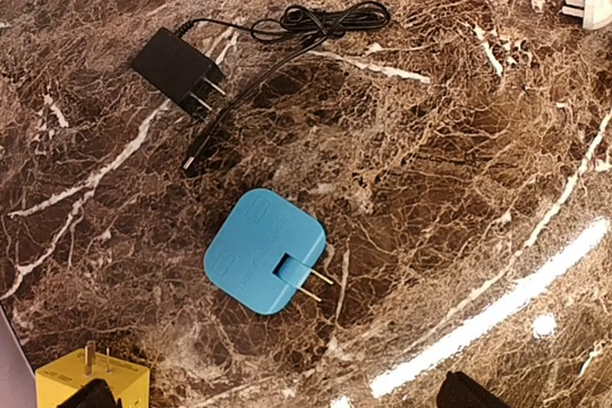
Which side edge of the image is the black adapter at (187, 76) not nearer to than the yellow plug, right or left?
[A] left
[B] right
A
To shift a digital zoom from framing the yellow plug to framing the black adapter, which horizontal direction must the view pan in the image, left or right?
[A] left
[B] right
B
